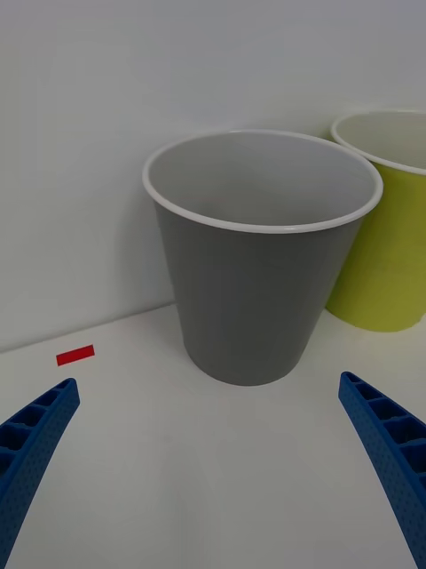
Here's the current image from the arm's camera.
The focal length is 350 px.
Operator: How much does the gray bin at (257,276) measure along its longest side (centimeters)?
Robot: I'd guess 26.0cm.
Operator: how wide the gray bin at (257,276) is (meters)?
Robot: About 0.184m across.
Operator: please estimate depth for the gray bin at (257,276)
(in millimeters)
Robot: Roughly 277mm.
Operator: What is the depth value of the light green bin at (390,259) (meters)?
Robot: The depth is 0.382m.
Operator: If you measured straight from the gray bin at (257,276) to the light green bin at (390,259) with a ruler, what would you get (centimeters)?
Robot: Best guess: 19.3cm.
